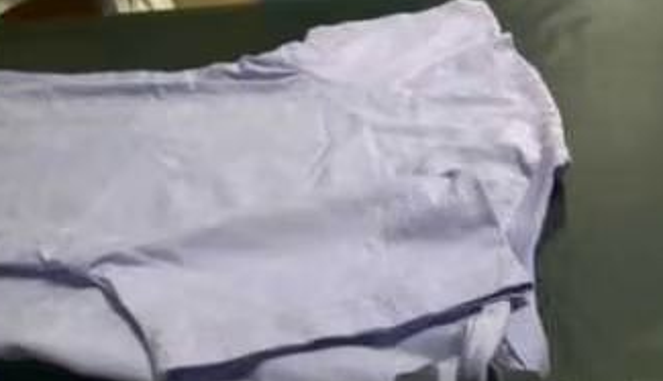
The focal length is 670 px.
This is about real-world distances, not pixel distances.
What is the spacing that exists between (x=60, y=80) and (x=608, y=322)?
1.527 feet

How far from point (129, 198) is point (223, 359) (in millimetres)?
158

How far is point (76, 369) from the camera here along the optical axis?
294 mm

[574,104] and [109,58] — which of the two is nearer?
[574,104]

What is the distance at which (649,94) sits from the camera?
1.322 ft

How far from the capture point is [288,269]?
1.039ft

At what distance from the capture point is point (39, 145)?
0.49m

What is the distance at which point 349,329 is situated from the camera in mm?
274

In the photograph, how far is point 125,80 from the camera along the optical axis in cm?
54.1

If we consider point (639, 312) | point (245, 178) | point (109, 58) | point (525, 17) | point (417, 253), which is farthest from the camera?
point (109, 58)

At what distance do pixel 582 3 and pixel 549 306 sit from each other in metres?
0.35

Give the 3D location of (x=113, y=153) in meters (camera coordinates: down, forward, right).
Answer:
(-0.023, 0.455, -0.137)

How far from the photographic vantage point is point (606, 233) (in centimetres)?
30.6

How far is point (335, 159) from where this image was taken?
391 millimetres

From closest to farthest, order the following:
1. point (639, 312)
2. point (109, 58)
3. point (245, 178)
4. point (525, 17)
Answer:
1. point (639, 312)
2. point (245, 178)
3. point (525, 17)
4. point (109, 58)

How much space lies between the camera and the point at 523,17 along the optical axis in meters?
0.53

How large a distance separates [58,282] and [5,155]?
0.588 feet

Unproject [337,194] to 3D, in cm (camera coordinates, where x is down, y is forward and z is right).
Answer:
(0.2, 34.7, 0.4)

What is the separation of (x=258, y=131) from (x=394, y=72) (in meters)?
0.11

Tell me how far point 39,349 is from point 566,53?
1.230 feet

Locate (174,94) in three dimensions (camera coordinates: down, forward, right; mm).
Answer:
(-69, 517, -112)

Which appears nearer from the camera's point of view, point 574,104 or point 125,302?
point 125,302
